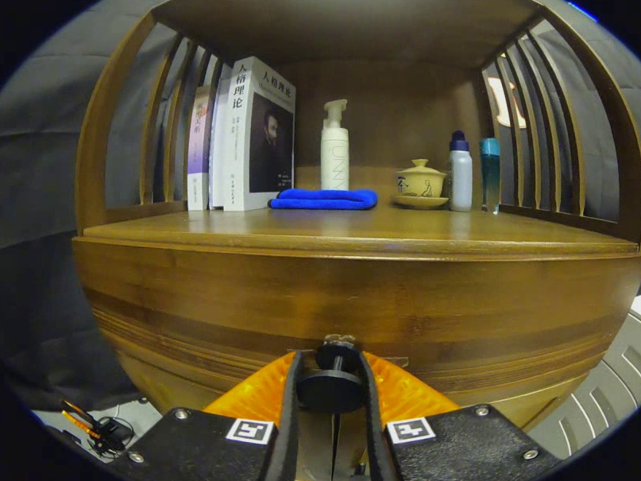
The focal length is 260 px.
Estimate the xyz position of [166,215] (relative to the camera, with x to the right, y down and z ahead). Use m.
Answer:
(-0.192, -0.036, 0.284)

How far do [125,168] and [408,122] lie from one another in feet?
2.72

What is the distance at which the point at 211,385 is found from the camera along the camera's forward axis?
0.16m

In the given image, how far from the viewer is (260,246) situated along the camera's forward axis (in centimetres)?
13.6

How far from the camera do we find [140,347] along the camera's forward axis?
0.18 metres

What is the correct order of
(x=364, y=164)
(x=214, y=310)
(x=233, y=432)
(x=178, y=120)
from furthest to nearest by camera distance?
(x=364, y=164)
(x=178, y=120)
(x=214, y=310)
(x=233, y=432)

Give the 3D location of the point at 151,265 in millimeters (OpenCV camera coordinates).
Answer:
(-119, 20, 155)

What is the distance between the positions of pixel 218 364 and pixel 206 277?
3.11 inches

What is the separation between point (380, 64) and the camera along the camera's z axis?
405 millimetres

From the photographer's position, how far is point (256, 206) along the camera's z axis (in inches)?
13.73

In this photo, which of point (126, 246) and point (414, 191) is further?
point (414, 191)

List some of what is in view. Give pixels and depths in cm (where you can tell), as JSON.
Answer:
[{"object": "folded blue cloth", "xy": [326, 199], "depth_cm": 33.3}, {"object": "white pump bottle", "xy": [334, 149], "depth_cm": 36.0}, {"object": "saucer", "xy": [422, 203], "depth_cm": 33.5}, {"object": "countertop stand books", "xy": [246, 137], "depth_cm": 30.7}, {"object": "wooden countertop", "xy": [361, 229]}]

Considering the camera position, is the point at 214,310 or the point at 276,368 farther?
the point at 214,310

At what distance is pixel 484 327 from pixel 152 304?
223 mm

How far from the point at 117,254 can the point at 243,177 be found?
19.5cm

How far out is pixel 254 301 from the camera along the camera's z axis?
0.14m

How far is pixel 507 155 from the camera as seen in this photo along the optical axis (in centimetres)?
36.0

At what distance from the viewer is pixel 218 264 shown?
0.14 m
